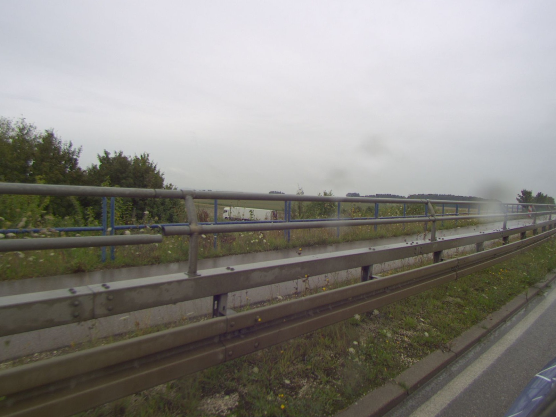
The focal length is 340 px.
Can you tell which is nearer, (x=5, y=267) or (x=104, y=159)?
(x=5, y=267)

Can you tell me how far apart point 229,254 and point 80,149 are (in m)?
20.2

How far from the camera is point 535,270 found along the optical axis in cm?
674

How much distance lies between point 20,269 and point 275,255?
13.7ft

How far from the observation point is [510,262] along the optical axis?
23.7 feet

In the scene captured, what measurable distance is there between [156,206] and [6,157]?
342 inches

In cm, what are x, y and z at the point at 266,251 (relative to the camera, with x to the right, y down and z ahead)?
(-26, 90, 749)

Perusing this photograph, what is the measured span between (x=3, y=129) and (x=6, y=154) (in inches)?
59.4

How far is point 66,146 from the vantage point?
880 inches

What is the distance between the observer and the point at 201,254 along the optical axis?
21.5ft

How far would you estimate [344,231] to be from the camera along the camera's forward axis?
9.89 meters

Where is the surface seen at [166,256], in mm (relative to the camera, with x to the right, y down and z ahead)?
(-1967, 815, 6057)

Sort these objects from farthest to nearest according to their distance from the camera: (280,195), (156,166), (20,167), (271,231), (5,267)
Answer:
(156,166) > (20,167) > (271,231) > (280,195) > (5,267)

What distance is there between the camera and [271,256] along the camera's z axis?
696cm

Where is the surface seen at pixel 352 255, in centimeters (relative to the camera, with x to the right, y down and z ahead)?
(156, 93, 723)

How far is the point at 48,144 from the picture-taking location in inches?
788

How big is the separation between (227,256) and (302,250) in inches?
80.2

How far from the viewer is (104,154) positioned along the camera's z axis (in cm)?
2411

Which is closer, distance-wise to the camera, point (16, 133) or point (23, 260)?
point (23, 260)

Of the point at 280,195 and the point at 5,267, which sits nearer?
the point at 5,267

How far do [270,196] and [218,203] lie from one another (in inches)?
55.8

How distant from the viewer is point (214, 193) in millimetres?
6888

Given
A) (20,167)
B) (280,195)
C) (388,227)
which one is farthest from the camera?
(20,167)
